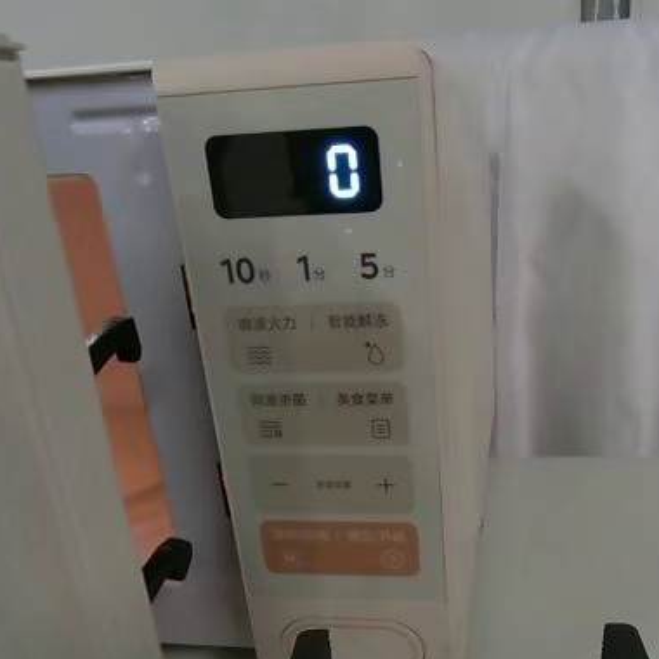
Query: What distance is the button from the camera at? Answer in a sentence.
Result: It's 0.271 m away.
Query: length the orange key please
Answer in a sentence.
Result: That's around 0.059 m.
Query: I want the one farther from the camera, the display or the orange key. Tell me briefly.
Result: The orange key, by depth.
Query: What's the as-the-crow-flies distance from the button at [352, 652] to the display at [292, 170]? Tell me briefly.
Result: About 0.180 m, straight-line.
